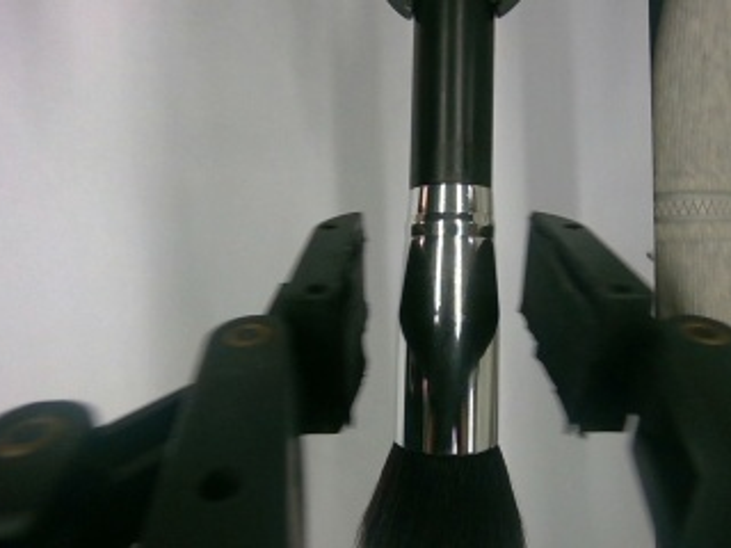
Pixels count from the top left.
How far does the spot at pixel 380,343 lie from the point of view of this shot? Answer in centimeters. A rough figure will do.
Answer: 19 cm
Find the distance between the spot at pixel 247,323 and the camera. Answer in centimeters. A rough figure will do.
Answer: 8 cm
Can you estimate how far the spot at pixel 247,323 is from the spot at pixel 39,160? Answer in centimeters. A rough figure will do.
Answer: 16 cm
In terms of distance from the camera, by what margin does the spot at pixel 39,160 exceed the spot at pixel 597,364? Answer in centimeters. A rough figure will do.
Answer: 12 cm
